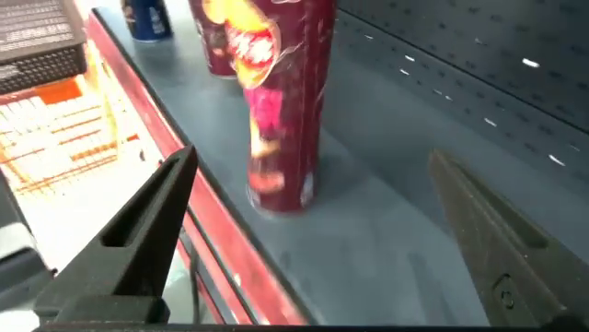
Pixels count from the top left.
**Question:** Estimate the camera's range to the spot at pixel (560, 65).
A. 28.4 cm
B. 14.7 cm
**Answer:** A

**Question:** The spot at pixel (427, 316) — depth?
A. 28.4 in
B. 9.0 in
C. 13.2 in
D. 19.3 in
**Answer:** B

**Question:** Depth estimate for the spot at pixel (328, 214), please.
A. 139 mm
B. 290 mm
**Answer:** B

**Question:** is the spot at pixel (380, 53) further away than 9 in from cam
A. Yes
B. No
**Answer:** A

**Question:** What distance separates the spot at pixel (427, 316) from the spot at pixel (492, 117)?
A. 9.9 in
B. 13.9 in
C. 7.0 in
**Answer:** A

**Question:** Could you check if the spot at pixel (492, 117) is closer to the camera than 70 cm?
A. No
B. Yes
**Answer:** B

